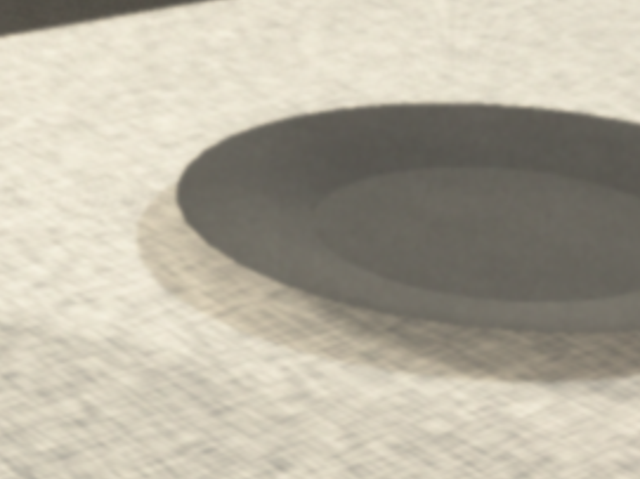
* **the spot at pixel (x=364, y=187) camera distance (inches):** 33.0
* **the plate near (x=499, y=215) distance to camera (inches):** 32.1
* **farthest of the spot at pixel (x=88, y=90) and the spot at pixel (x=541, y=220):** spot at pixel (x=88, y=90)
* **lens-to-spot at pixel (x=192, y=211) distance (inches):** 30.3
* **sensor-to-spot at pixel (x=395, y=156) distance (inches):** 34.2
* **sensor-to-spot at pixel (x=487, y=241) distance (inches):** 31.0
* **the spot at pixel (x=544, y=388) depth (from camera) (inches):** 26.4
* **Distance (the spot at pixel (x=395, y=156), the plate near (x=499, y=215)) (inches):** 2.9
